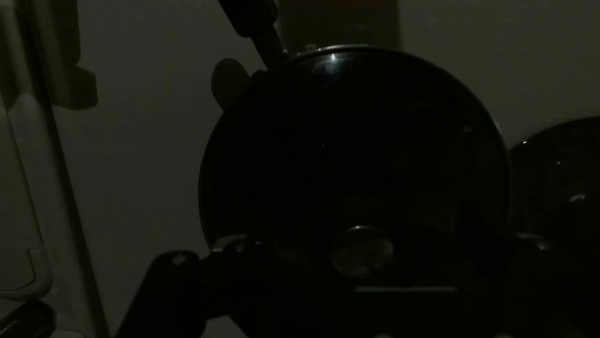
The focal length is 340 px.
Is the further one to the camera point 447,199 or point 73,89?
point 73,89

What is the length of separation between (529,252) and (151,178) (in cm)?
32.8

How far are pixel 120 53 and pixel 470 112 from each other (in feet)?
0.97

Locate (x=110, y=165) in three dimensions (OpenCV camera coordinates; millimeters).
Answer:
(-194, -5, 348)

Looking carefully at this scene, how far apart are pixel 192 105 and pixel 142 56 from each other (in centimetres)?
6.1

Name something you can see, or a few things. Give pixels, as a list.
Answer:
- dark glass lid (347,141)

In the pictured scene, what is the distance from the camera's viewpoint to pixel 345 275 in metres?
0.18

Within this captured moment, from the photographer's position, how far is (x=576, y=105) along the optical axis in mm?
297

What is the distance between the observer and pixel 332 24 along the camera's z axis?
0.29m

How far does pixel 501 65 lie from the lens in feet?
0.96

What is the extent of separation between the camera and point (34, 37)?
1.031 ft

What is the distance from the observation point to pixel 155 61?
1.023 ft

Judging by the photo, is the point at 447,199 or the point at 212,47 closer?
the point at 447,199

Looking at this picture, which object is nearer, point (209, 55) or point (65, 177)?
point (209, 55)

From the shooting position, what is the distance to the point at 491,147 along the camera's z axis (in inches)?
7.42

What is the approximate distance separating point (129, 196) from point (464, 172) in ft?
1.04

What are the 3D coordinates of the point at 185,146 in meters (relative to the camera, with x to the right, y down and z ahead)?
(-0.113, -0.023, 0.335)

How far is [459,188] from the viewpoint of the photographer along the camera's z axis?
0.637ft
